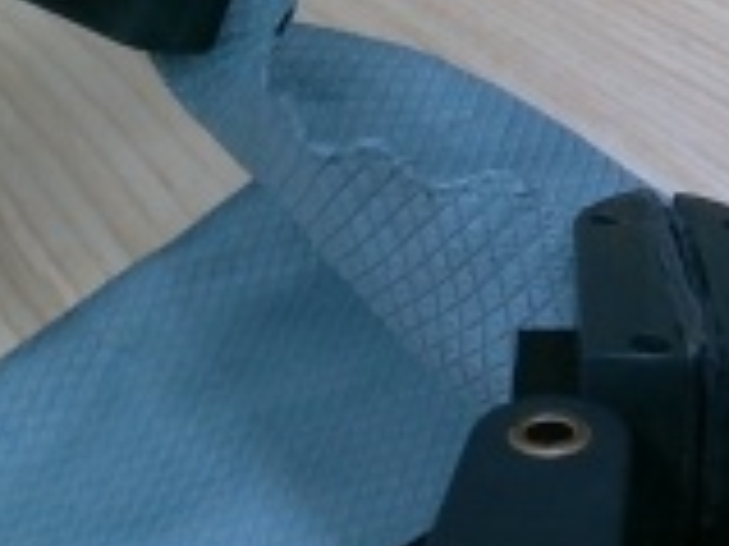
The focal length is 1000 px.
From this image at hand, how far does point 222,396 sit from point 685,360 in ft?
0.40

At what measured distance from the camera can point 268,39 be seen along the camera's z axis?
15.6cm

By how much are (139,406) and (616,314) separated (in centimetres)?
12.5

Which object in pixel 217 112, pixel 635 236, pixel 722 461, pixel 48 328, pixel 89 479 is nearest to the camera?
pixel 722 461

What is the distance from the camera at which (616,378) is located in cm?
7.6

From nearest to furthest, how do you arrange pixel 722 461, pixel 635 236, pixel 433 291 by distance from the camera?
pixel 722 461 → pixel 635 236 → pixel 433 291

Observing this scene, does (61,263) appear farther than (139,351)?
Yes

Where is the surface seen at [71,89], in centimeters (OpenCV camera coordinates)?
(-6.6, -4.3, 25.2)

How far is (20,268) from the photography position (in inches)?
8.68

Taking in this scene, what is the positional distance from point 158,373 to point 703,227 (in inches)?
4.76

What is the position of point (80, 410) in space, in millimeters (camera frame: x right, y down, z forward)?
(-49, 24, 193)

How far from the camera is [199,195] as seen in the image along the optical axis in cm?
22.0

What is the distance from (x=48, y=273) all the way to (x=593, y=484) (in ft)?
0.56

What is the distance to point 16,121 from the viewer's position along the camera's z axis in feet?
0.82

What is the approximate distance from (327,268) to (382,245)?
0.06 metres

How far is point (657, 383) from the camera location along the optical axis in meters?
0.07

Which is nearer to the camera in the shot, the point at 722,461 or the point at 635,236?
the point at 722,461

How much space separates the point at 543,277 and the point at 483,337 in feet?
0.04

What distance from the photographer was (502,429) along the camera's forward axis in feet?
0.24

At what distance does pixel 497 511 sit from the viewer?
6.4 cm

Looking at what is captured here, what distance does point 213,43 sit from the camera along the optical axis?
158 millimetres

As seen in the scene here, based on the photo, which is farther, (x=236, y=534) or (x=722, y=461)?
(x=236, y=534)

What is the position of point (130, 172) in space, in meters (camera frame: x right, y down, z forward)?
(-0.048, -0.022, 0.230)
